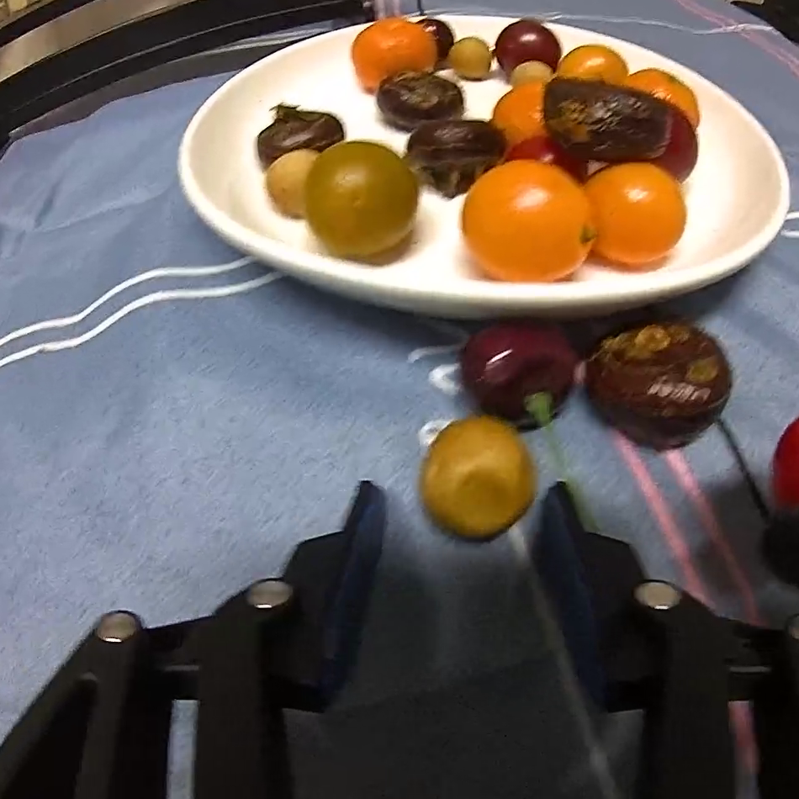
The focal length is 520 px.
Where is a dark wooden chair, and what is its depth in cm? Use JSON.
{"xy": [129, 30], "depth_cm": 24.4}
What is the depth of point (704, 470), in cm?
13.2
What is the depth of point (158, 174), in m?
0.220
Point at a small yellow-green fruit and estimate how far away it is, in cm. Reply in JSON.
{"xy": [478, 478], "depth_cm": 10.9}
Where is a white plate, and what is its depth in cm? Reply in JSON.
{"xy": [232, 179], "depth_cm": 17.7}
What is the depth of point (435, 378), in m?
0.147
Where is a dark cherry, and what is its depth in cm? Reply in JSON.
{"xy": [518, 367], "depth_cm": 12.4}
